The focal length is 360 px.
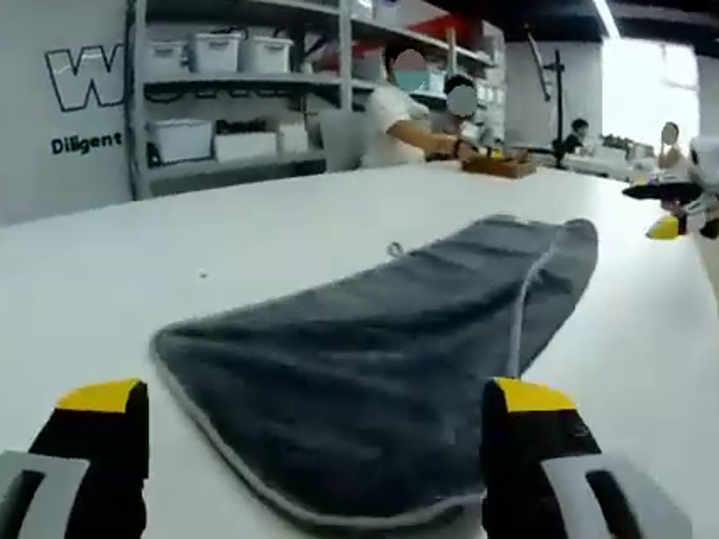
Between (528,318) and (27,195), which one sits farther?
(27,195)

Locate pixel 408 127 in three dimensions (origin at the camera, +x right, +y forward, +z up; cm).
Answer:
(23.3, 151.6, 62.9)

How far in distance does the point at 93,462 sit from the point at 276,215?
68.1cm

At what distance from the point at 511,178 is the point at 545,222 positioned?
0.684 meters

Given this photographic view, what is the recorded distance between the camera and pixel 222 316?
340mm

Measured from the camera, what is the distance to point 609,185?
4.396ft

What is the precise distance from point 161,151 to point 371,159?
1.312 meters

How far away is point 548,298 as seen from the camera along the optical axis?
14.99 inches

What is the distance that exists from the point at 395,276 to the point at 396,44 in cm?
166.8

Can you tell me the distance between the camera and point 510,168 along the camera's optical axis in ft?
4.295

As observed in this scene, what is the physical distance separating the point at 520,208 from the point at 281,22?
8.679ft

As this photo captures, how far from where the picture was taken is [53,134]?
5.222 ft

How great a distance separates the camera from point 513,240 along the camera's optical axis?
1.897 ft

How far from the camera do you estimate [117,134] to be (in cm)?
193.4

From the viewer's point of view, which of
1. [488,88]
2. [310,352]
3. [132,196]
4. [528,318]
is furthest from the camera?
[488,88]

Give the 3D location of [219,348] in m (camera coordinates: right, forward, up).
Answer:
(-0.117, 0.285, -0.070)

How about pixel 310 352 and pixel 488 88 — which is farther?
pixel 488 88

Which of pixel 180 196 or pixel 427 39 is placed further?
pixel 427 39

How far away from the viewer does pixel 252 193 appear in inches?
36.52

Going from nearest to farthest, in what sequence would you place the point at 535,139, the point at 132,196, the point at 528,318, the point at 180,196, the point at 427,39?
1. the point at 528,318
2. the point at 180,196
3. the point at 132,196
4. the point at 427,39
5. the point at 535,139

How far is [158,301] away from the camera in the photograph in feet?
1.180

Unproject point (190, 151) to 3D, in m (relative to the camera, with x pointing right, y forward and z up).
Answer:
(-1.086, 2.045, 0.756)

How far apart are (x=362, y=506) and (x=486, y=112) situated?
16.559 feet
